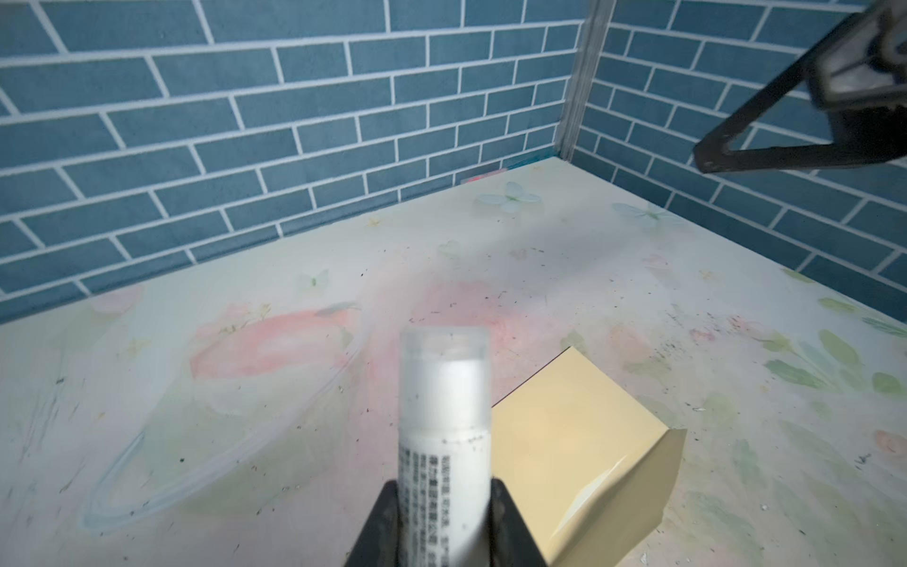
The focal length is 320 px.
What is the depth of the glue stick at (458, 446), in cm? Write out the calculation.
True size ≈ 2.3 cm
Edge pixels: (398, 446), (491, 446)
Size in pixels = 491 − 398 = 93 px
Distance from the camera = focal length × true size / size in pixels = 320 × 2.3 / 93 = 7.9 cm
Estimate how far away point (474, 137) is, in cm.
61.7
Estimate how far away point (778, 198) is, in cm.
49.3
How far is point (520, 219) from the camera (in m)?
0.531
